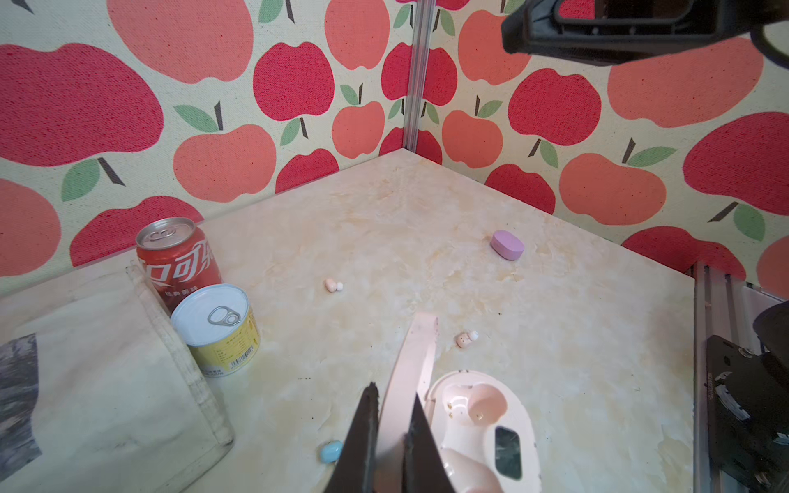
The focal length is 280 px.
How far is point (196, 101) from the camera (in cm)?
46.2
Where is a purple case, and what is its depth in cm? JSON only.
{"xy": [506, 245], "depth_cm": 49.7}
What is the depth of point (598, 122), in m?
0.56
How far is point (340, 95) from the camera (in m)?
0.66
